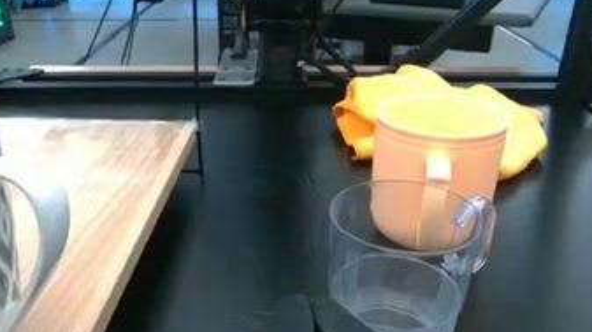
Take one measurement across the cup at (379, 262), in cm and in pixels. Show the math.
Physical size ≈ 7.0 cm
Endpoints: (330, 248), (467, 289)
Size in pixels = √((467 - 330)² + (289 - 248)²) = 143 px
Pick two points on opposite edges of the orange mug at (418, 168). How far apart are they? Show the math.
Physical size ≈ 8.1 cm
Endpoints: (372, 164), (498, 177)
Size in pixels = √((498 - 372)² + (177 - 164)²) = 127 px
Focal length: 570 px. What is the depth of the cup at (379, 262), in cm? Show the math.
Distance from the camera = focal length × physical size / size in pixels = 570 × 7.0 / 143 = 27.9 cm
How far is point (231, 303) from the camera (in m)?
0.348
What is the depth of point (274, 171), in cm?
51.7
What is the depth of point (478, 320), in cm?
33.3
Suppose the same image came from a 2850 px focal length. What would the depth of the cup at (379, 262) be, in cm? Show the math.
Distance from the camera = focal length × physical size / size in pixels = 2850 × 7.0 / 143 = 139.5 cm
